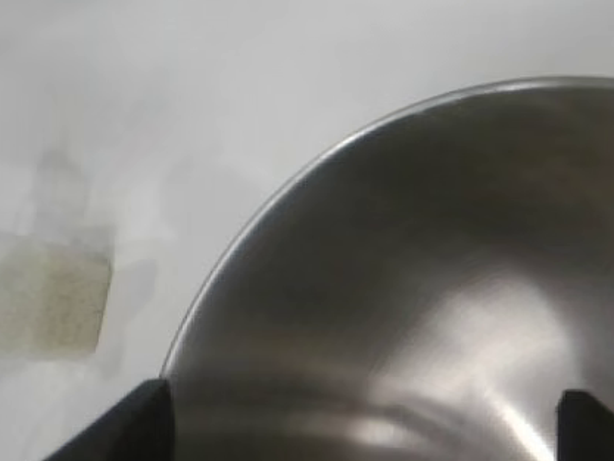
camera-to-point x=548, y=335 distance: 10 inches
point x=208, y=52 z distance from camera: 18 inches
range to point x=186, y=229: 16 inches
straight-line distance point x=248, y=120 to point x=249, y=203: 2 inches
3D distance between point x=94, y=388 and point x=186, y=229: 4 inches
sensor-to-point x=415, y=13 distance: 15 inches
